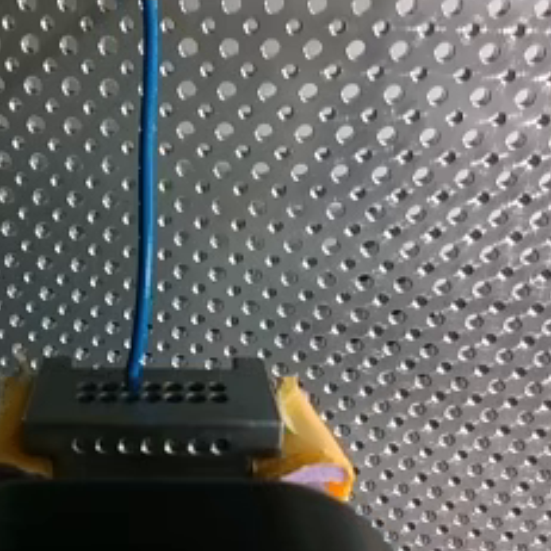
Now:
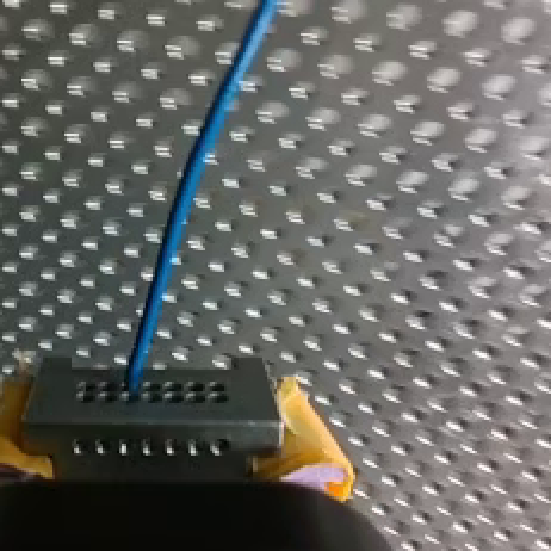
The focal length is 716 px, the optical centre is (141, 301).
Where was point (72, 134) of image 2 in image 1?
[32, 162]
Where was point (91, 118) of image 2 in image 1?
[49, 148]
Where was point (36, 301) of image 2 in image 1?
[23, 301]
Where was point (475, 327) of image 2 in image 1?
[369, 280]
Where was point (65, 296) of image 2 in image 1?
[42, 294]
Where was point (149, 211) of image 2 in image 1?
[102, 216]
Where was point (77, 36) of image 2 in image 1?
[26, 86]
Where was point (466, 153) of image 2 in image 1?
[339, 145]
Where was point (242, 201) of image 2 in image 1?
[174, 200]
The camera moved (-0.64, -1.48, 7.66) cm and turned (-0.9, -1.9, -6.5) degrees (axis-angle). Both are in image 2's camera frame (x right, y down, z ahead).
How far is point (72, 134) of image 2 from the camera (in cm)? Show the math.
Same point in image 1: (32, 162)
Lens distortion: small
Without the rotation = (32, 162) rotated by (0.9, 1.9, 6.5) degrees = (73, 141)
Parallax in y = 141 − 134 = 7 px, too small to triangulate
Estimated depth ≈ 31.3 cm
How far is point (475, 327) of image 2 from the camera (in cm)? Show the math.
Same point in image 1: (369, 280)
Lens distortion: small
Without the rotation = (369, 280) rotated by (0.9, 1.9, 6.5) degrees = (397, 296)
Parallax in x = 397 − 475 = -78 px
Pixels from centre = 397 − 141 = 256 px
Depth = (focal length × move right − pixels from centre × move ahead) / parallax = (716 × (-0.64) − 256 × 7.66) / (-78) = (-458.24 − 1960.96) / (-78) = -2419.2 / (-78) = 31.0 cm
